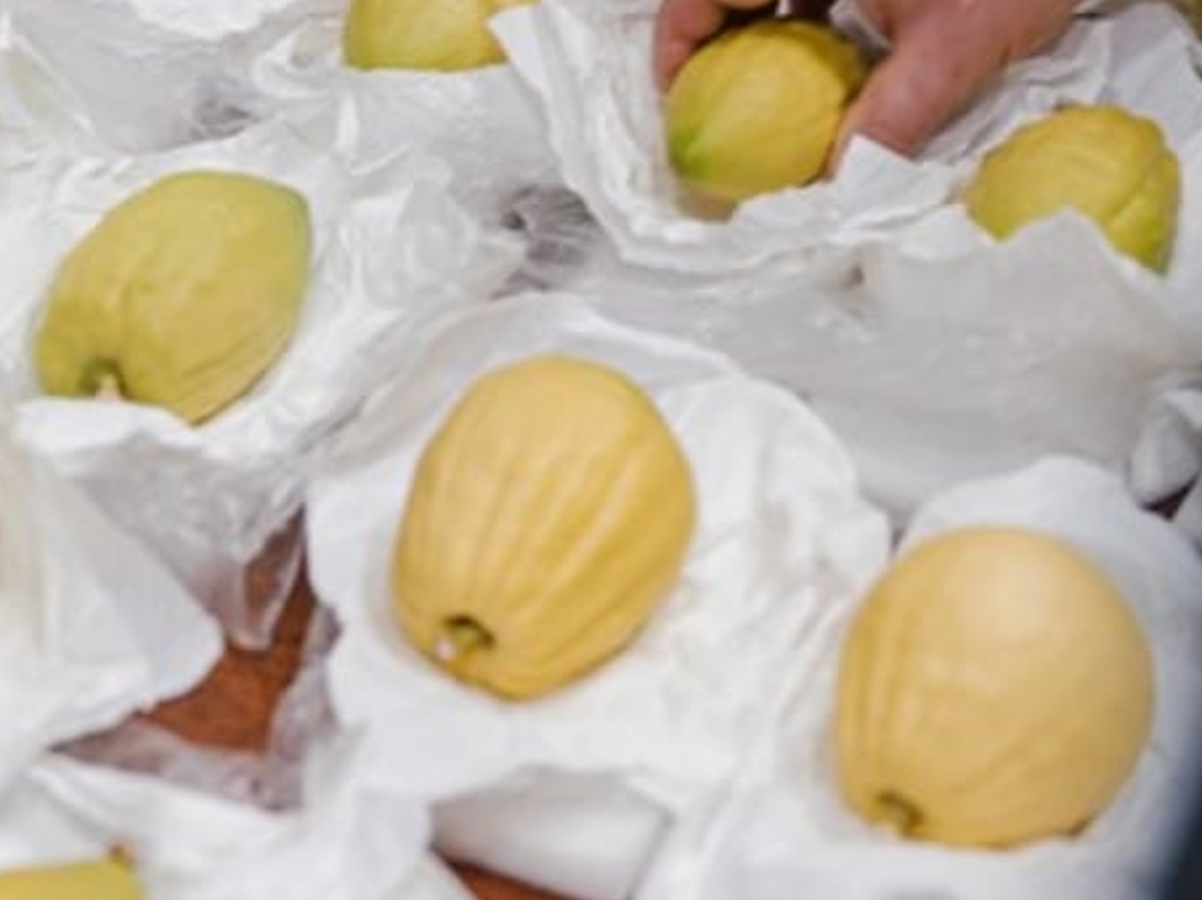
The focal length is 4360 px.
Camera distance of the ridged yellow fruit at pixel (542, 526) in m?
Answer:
~1.26 meters
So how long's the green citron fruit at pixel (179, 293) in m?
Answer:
~0.10 meters
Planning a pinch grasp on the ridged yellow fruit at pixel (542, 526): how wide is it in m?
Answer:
~0.08 meters
